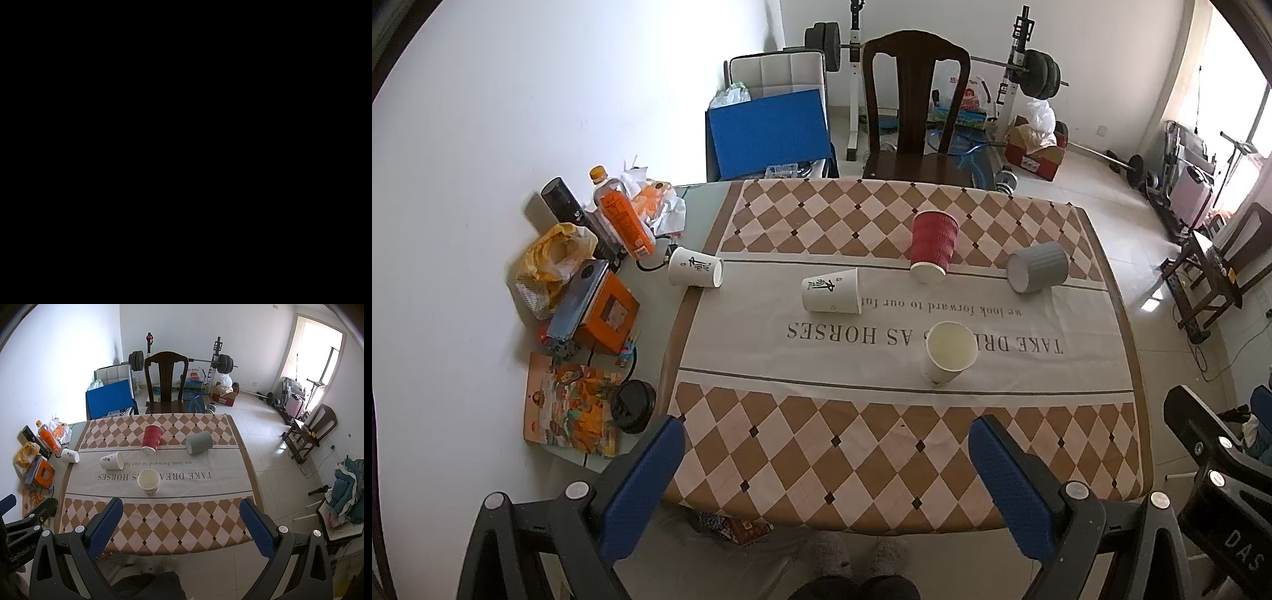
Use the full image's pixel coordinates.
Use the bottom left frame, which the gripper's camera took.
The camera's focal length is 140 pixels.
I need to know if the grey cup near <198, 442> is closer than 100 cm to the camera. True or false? True
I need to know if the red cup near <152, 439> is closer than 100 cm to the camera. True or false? True
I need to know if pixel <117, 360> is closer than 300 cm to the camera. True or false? True
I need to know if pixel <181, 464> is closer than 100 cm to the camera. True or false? True
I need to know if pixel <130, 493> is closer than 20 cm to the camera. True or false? False
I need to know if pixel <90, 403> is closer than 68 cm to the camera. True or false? False
